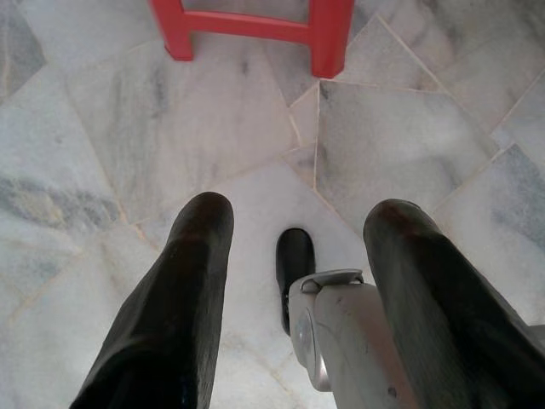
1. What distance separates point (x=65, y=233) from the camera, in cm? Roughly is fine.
67 cm
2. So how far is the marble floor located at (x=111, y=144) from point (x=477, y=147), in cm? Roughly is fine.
71 cm
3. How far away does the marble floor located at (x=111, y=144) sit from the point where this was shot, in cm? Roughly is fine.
68 cm
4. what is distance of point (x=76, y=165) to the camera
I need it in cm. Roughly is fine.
68 cm
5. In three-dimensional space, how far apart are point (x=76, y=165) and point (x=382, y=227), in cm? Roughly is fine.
72 cm
